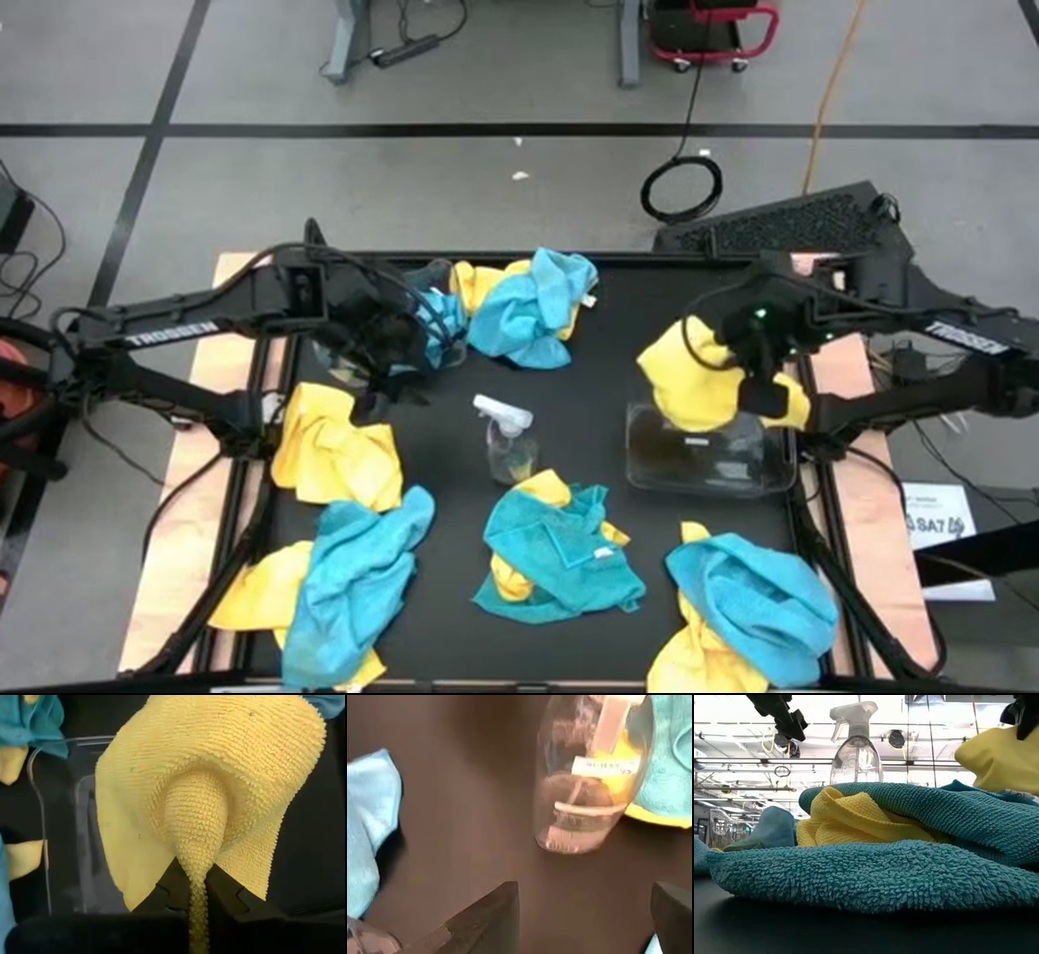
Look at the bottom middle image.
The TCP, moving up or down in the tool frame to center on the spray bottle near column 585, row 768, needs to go 3 cm up.
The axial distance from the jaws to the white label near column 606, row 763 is 10 cm.
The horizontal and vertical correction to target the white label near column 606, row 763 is 2 cm to the right and 3 cm up.
